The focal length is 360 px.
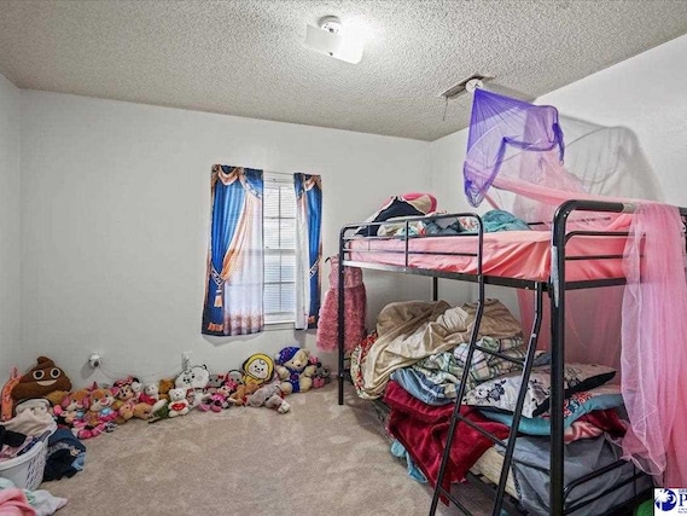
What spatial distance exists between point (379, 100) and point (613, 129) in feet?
5.54

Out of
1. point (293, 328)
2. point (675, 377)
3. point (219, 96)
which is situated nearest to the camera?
point (675, 377)

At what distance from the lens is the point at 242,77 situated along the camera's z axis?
2592mm

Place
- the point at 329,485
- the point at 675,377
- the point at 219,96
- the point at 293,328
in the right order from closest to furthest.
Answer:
the point at 675,377 → the point at 329,485 → the point at 219,96 → the point at 293,328

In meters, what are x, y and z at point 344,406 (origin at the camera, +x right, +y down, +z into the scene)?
(0.01, 1.25, 3.02)

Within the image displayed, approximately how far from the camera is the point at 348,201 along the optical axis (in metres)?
3.83

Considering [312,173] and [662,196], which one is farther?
[312,173]

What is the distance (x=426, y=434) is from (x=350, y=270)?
1.57 meters

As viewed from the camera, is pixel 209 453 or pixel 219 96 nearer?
pixel 209 453

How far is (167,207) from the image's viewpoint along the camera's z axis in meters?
3.20

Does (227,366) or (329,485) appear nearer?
(329,485)

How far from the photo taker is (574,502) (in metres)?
1.38

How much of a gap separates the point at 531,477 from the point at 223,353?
2.68m

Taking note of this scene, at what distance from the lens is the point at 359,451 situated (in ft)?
7.65

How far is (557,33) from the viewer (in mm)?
2011

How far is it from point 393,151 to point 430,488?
323 centimetres

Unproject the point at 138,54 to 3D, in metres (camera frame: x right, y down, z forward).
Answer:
(-1.30, -1.28, 2.29)

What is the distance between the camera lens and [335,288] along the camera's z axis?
10.4 feet

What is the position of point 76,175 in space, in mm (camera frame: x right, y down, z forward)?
(-2167, -667, 2946)

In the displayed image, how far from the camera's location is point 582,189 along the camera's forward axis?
7.76 feet

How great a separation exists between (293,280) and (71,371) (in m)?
1.96

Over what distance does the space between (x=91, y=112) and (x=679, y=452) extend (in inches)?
166

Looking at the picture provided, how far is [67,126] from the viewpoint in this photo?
2908mm
